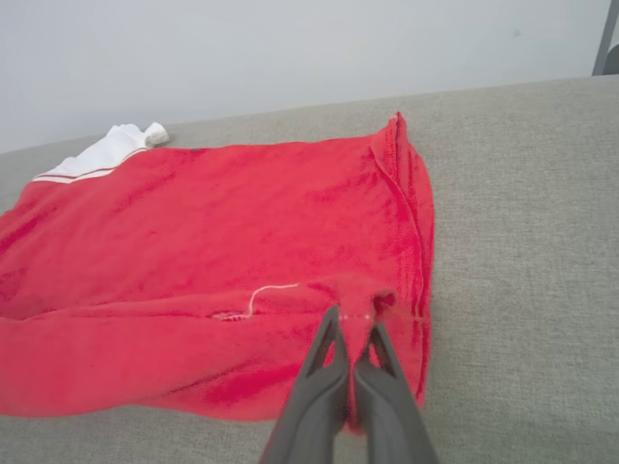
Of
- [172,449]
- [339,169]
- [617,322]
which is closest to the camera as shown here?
[617,322]

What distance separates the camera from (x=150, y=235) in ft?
1.113

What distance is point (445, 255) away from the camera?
0.245m

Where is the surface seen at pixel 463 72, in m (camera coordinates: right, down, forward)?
(0.213, -0.220, 0.545)

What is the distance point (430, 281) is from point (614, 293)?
10.3 cm

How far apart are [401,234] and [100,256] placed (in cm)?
24.8

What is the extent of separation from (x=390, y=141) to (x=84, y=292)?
0.265 metres

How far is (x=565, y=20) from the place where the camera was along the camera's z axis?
0.470 meters

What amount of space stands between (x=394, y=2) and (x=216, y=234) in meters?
0.387

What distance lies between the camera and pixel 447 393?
19.3cm

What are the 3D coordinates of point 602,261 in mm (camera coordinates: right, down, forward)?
(174, 16, 214)

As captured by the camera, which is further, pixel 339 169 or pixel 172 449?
pixel 339 169

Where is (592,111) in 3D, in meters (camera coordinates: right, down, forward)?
(0.227, -0.098, 0.302)

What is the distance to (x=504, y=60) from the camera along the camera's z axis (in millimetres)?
521

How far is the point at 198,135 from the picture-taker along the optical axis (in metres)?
0.451

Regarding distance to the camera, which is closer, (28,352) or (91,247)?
(28,352)

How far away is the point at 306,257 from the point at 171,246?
0.118 meters

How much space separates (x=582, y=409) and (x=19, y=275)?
430 mm

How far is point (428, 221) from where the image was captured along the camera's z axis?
0.263m

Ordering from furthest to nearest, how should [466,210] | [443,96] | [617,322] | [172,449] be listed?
[443,96]
[466,210]
[172,449]
[617,322]

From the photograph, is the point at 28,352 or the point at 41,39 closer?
the point at 28,352

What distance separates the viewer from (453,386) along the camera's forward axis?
194mm

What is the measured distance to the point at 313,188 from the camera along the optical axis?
31.4 centimetres
